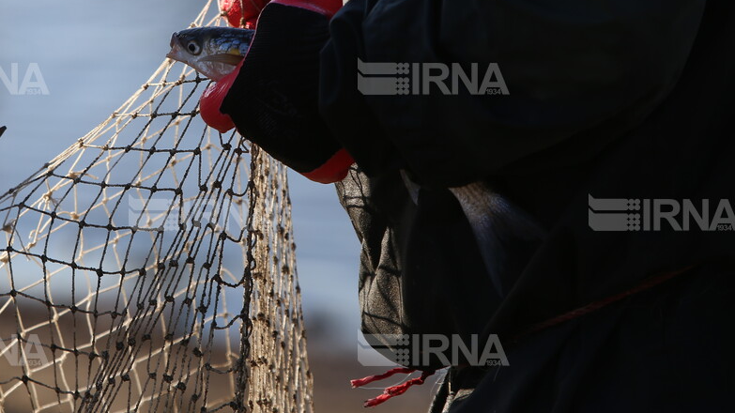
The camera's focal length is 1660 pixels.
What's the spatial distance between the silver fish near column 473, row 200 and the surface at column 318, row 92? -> Close to 0.108 m.
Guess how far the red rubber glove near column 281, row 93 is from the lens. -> Its depth is about 0.983 m.
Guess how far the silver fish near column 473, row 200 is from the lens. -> Its depth is about 0.953 m.
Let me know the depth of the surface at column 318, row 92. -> Close to 0.965 m.
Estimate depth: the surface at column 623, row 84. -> Maybe 0.862 m.
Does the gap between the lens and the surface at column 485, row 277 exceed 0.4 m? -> yes
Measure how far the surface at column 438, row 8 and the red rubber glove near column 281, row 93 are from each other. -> It comes to 0.114 m.
